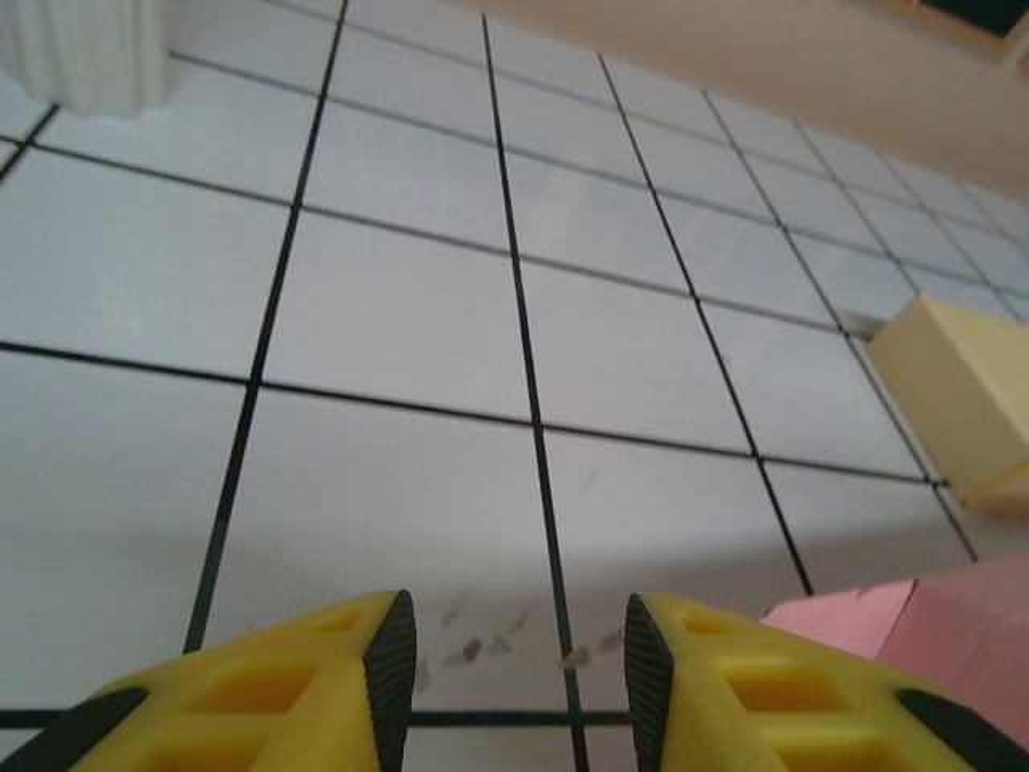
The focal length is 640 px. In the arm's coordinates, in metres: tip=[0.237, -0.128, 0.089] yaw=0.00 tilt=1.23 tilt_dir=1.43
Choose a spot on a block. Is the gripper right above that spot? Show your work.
Block: at (965, 394)
Going straight down, the gripper lands at: (396, 755)
Offset right in the image: about 0.244 m
Offset up in the image: about 0.162 m
Image right, in the arm's axes = (cos(yaw), sin(yaw)) = (cos(0.00), sin(0.00)) = (1.000, 0.000)
Image up, in the arm's axes = (-sin(yaw), cos(yaw)) = (0.000, 1.000)
Move = offset right * image right + offset up * image up = 0.244 * (1.000, 0.000) + 0.162 * (0.000, 1.000) = (0.244, 0.162) m
Goal = tip + move = (0.237, -0.128) + (0.244, 0.162) = (0.481, 0.034) m
Distance to move = sqrt(0.244^2 + 0.162^2) = 0.293 m
Lined up (within 0.02 m)? 0.293 >= 0.02, so no
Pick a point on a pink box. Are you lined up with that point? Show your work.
Pink box: at (925, 629)
Going straight down, the gripper lands at: (396, 755)
Offset right in the image: about 0.121 m
Offset up in the image: about 0.026 m
Image right, in the arm's axes = (cos(yaw), sin(yaw)) = (cos(0.00), sin(0.00)) = (1.000, 0.000)
Image up, in the arm's axes = (-sin(yaw), cos(yaw)) = (0.000, 1.000)
Move = offset right * image right + offset up * image up = 0.121 * (1.000, 0.000) + 0.026 * (0.000, 1.000) = (0.121, 0.026) m
Goal = tip + move = (0.237, -0.128) + (0.121, 0.026) = (0.358, -0.102) m
Distance to move = sqrt(0.121^2 + 0.026^2) = 0.124 m
Lined up (within 0.02 m)? 0.124 >= 0.02, so no
